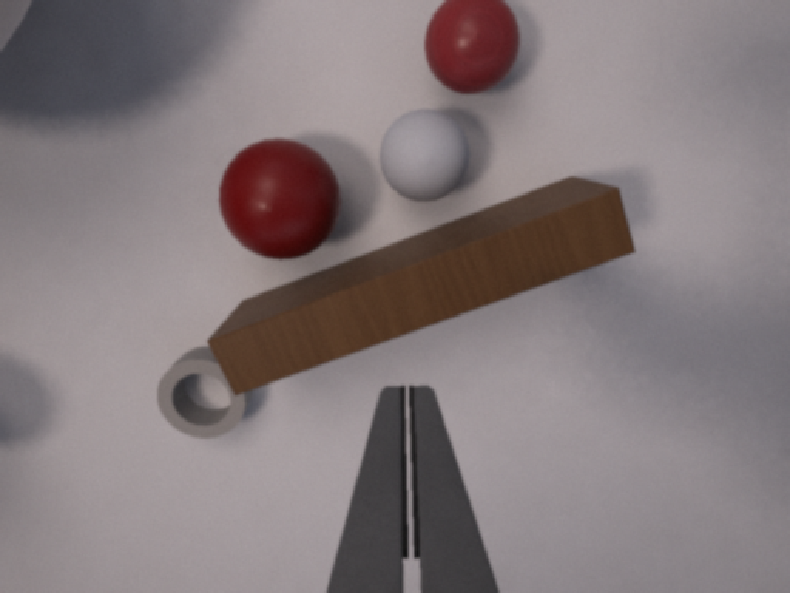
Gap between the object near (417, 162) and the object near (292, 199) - 2 centimeters
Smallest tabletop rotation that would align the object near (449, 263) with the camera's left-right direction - 21°
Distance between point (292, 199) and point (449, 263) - 7 centimeters
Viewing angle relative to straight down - 17°
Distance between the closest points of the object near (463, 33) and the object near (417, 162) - 1 centimeter
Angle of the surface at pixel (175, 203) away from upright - 90°
